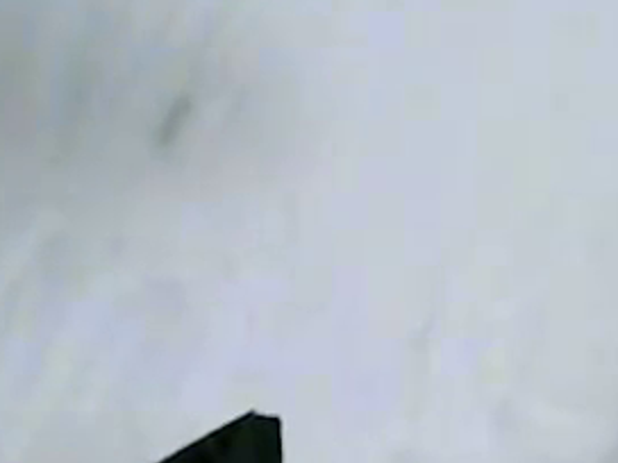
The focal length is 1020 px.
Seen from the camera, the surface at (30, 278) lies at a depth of 20.2 cm.
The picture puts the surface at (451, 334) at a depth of 20.8 cm.
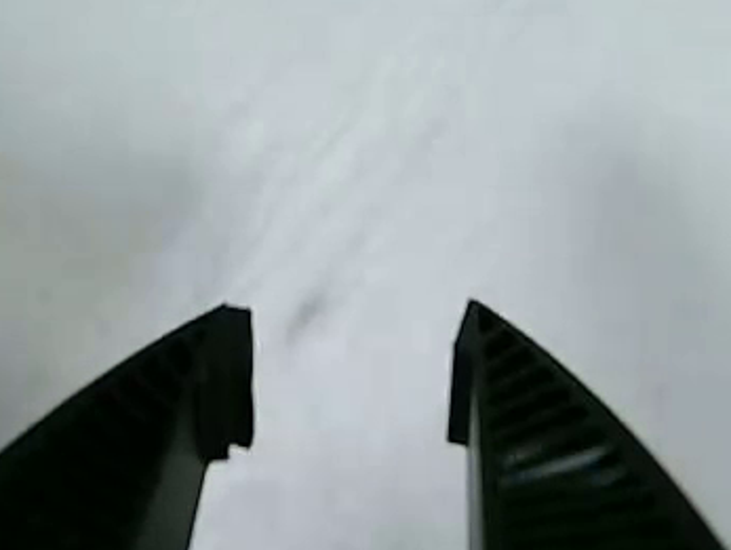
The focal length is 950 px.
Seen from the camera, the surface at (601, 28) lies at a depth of 23.7 cm.
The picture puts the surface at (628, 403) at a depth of 20.6 cm.
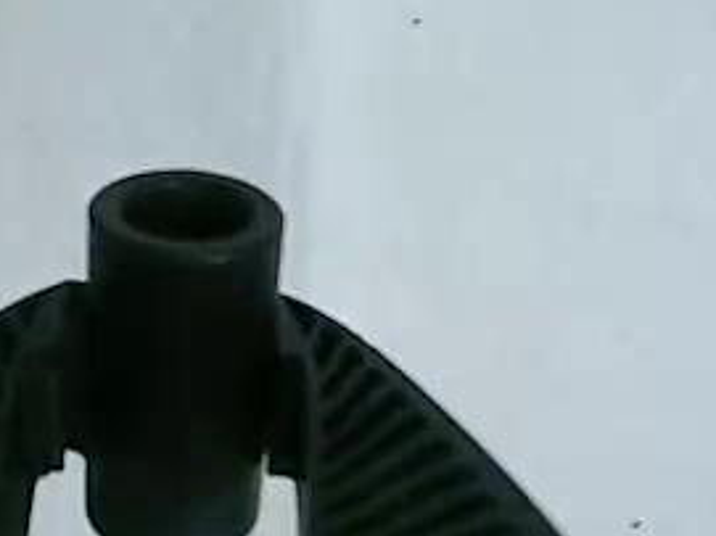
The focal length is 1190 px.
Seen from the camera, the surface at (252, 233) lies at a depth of 12.4 cm.
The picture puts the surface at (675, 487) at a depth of 24.1 cm.
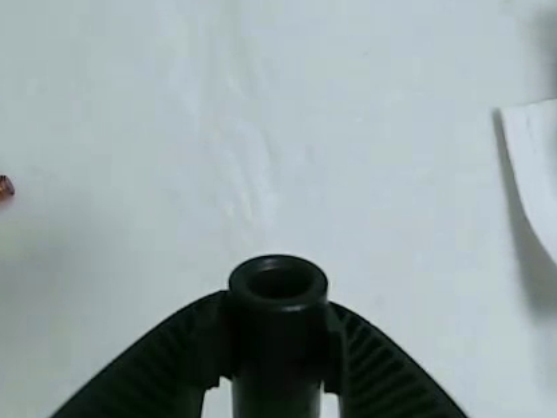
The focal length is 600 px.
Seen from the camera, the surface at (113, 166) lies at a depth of 23.8 cm.
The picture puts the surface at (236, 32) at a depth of 24.9 cm.
